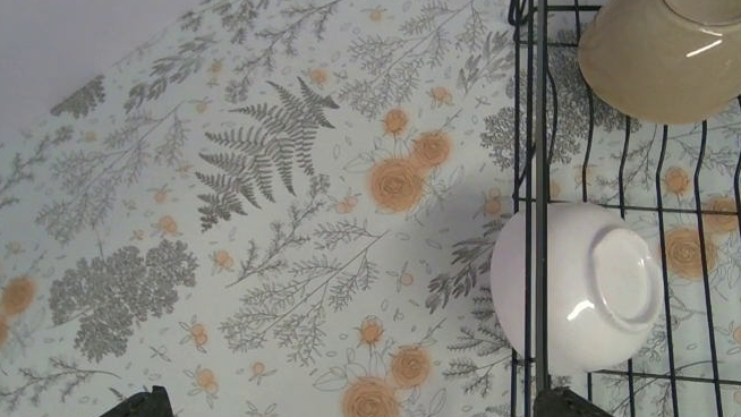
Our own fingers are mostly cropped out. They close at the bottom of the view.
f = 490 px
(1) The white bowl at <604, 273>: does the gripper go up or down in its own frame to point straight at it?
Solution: down
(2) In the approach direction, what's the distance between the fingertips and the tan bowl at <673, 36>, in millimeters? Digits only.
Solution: 265
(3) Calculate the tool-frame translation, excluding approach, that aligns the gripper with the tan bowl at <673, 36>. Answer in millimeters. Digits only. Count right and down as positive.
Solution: (206, -58)
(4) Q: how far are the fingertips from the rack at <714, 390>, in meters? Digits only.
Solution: 0.355
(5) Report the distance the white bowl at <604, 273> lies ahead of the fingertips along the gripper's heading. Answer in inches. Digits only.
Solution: 6.6
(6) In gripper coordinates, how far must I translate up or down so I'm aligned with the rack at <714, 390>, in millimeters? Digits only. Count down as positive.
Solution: 163
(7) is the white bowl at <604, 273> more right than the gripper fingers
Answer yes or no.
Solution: yes
